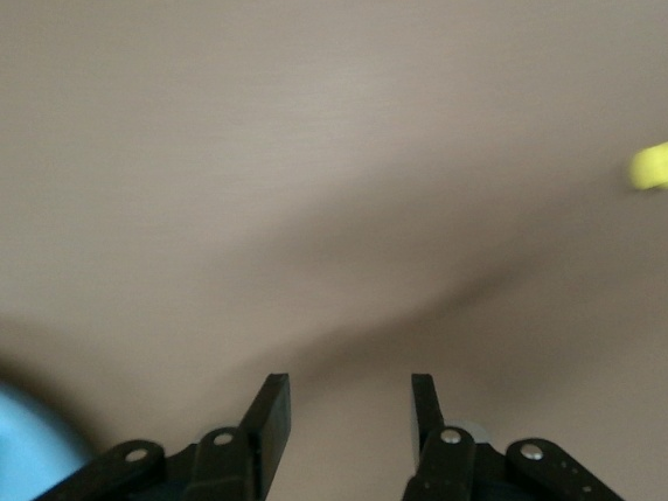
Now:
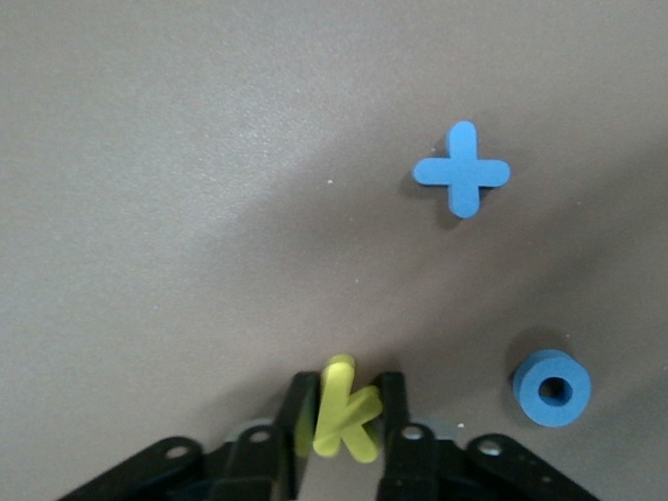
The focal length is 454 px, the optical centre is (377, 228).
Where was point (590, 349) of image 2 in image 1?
out of view
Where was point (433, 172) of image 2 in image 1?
out of view
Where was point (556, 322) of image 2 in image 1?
out of view
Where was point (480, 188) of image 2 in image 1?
out of view
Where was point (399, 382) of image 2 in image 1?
on the gripper
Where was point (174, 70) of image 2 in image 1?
[600, 65]
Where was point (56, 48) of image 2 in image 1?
[523, 39]
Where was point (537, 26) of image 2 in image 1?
out of view
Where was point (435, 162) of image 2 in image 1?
out of view
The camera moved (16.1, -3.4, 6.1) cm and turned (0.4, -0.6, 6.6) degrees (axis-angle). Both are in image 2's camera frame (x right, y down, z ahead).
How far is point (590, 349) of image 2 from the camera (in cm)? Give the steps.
Match in image 1: out of view, so can't triangulate
Estimated depth: about 15.8 cm
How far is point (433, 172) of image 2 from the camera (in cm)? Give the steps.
Match in image 1: out of view, so can't triangulate
Estimated depth: about 14.6 cm
